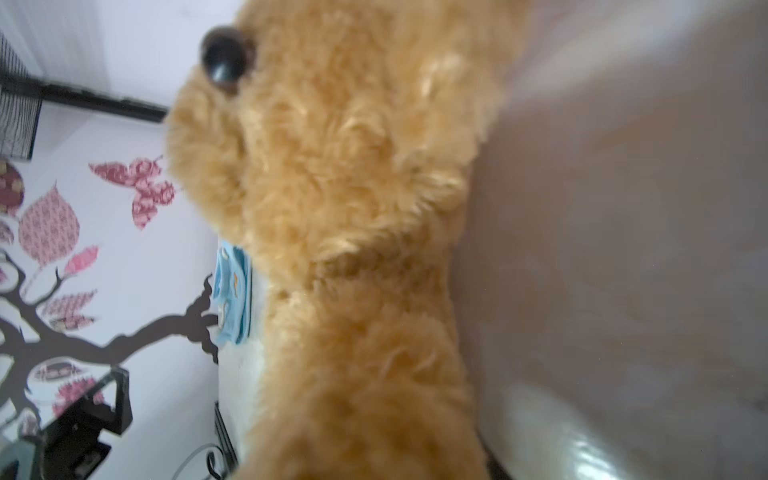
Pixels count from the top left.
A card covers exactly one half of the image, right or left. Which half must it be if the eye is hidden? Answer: left
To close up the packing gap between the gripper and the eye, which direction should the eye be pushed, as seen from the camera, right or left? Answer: right
